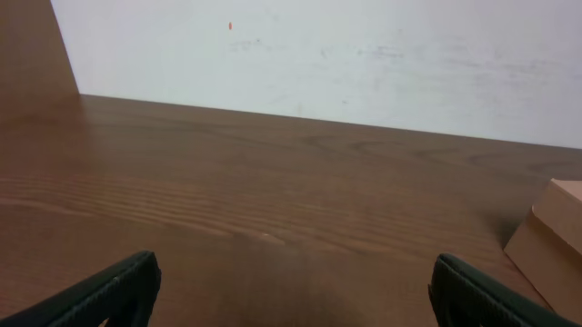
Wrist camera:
What's the 3D distance the spot at pixel (371,271) to the spot at pixel (5,94)?
653 mm
What's the distance from my viewpoint to the spot at pixel (371,271)?
299 mm
Which is the closer of the two, the spot at pixel (5,94) or the spot at pixel (113,42)?
the spot at pixel (5,94)
Which is the far one, the spot at pixel (79,133) or the spot at pixel (438,122)?
the spot at pixel (438,122)
What distance separates the spot at pixel (74,260) from the camera?
284 mm
The spot at pixel (79,133) and the spot at pixel (154,115): distance?
129 mm
How far does the camera sit from the spot at pixel (154,115)?
579 mm
Give an estimate of the distance between the spot at pixel (438,122) and the spot at pixel (113,42).
676 mm
